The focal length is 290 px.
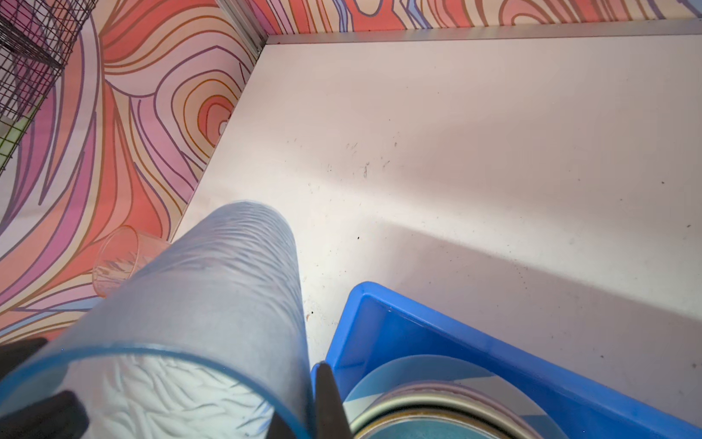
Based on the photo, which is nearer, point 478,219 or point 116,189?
point 478,219

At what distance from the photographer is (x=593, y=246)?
309 mm

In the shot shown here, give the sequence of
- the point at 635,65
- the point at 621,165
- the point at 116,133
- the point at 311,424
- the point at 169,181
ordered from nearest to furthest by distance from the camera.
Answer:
the point at 311,424, the point at 621,165, the point at 635,65, the point at 116,133, the point at 169,181

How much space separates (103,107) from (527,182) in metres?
0.591

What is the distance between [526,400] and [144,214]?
1.949ft

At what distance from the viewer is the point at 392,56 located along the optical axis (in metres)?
0.458

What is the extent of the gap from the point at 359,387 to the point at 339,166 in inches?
10.40

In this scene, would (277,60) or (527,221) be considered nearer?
(527,221)

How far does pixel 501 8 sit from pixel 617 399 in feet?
1.395

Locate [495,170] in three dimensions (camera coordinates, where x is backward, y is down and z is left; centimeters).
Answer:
(-35.8, -5.3, -16.1)

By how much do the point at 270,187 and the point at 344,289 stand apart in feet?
0.649

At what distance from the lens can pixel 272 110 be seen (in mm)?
504

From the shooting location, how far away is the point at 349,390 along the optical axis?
0.282 metres

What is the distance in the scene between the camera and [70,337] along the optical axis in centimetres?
5.9

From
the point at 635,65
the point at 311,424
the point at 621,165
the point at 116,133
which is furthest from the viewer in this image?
the point at 116,133

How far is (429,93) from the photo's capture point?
416mm

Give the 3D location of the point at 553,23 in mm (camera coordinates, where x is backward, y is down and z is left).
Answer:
(-410, -237, -255)

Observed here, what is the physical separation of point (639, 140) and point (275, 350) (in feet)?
1.328

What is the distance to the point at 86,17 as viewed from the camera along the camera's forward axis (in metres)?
0.334

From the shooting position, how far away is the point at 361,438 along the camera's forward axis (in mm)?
174

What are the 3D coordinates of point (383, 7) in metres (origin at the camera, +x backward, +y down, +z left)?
(-0.464, -0.314, -0.048)

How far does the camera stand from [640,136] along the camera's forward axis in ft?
1.075

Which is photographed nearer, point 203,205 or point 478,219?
point 478,219
